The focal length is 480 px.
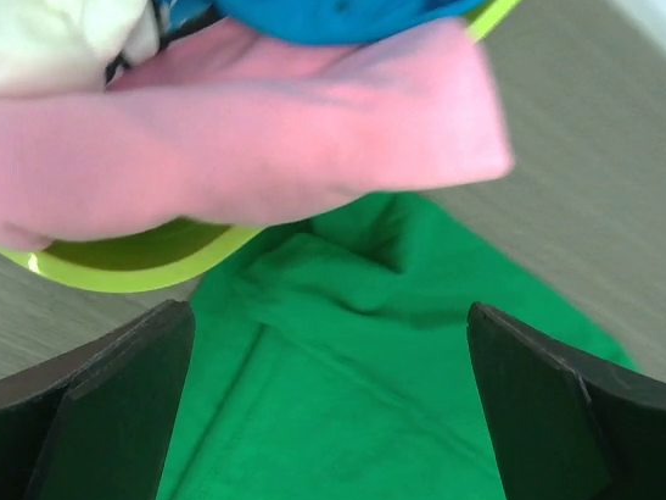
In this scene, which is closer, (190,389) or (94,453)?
(94,453)

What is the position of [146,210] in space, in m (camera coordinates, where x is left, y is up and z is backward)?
(0.065, 0.014, -0.168)

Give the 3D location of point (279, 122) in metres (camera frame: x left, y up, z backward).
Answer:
(0.020, 0.047, -0.178)

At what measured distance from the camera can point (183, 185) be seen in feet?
0.557

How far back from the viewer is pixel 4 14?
162 millimetres

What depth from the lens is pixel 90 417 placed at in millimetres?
87

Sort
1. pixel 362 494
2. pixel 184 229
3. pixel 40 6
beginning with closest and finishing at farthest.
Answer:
pixel 40 6, pixel 184 229, pixel 362 494

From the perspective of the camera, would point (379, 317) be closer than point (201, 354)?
No

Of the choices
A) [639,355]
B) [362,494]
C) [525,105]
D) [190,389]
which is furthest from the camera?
[639,355]

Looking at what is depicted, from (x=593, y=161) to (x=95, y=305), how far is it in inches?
13.69

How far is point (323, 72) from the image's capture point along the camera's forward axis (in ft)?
0.761

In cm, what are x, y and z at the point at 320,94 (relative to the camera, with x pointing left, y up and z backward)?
(0.5, 6.0, -18.4)

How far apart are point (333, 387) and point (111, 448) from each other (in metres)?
0.205

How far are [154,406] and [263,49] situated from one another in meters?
0.183

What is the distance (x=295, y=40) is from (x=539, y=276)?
231 millimetres

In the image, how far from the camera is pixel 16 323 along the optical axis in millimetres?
242

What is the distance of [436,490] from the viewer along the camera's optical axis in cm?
31.3

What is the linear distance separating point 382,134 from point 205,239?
0.270ft

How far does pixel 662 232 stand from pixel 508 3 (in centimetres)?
25.1

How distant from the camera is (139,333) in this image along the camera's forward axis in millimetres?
112

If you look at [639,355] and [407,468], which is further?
[639,355]

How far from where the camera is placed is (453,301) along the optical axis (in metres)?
0.317

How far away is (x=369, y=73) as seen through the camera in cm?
19.3
